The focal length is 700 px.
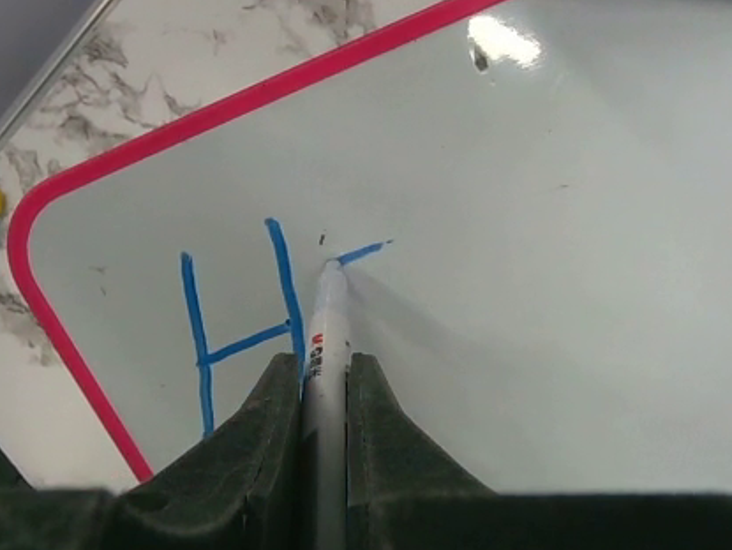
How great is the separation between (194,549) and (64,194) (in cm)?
16.6

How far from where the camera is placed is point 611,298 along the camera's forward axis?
7.52 inches

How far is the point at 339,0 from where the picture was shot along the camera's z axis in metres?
0.42

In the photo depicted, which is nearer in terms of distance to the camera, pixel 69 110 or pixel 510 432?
pixel 510 432

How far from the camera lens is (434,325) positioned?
195mm

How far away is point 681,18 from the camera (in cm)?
16.7

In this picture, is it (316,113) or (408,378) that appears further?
(408,378)

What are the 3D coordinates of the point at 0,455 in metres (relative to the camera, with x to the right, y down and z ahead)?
(-0.222, 0.110, 0.414)

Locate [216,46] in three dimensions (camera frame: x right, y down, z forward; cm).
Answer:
(-9.4, -14.4, 43.5)

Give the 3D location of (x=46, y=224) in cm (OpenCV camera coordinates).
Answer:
(-8.8, -1.4, 18.9)

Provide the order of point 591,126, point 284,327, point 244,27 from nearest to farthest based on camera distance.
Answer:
point 591,126 < point 284,327 < point 244,27

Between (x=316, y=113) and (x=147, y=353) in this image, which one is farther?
(x=147, y=353)

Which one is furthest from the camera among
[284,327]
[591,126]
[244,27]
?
[244,27]

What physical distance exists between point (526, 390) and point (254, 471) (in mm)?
131

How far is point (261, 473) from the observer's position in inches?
3.28

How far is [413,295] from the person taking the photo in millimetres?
192

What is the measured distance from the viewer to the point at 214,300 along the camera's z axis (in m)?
0.20

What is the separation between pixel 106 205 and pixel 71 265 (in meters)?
0.02

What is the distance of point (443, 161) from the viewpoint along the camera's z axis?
18.0 centimetres

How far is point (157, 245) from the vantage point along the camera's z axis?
190 mm

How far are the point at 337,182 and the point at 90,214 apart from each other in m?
0.07

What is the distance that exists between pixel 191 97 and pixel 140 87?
0.04 m

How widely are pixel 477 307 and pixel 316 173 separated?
0.188 feet
